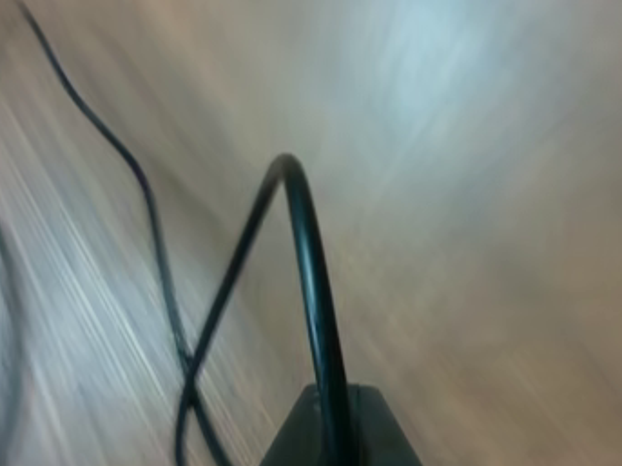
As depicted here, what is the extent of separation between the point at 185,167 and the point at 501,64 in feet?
0.428

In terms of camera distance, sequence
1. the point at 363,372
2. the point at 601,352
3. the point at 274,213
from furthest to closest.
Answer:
1. the point at 274,213
2. the point at 363,372
3. the point at 601,352

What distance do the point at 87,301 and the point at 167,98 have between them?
0.093 m

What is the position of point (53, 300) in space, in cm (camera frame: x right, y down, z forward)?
(-11.3, 2.9, 26.7)

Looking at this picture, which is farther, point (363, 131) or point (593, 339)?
point (363, 131)

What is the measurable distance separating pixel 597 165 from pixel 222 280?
0.138 m

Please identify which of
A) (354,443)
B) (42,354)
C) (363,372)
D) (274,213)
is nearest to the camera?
(354,443)

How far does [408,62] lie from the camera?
20.6 cm

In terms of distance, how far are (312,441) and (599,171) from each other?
13.9 centimetres

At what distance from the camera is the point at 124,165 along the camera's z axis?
260 mm

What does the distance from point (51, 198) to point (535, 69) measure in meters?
0.217

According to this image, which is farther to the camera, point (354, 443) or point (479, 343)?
point (479, 343)

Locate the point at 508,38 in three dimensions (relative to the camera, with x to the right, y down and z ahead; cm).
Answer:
(6.7, -6.5, 19.1)

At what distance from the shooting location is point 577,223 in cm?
17.3

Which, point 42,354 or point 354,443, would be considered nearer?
point 354,443

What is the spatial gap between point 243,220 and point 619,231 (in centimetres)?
13.1

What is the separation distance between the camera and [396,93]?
20.7 cm

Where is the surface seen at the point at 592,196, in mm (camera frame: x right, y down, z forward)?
(85, -11, 172)

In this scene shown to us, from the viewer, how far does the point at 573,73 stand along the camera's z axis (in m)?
0.180

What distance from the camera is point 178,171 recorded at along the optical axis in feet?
0.807

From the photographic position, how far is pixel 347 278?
8.06 inches

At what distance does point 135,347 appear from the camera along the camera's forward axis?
24.2cm

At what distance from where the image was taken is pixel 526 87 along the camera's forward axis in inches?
7.32
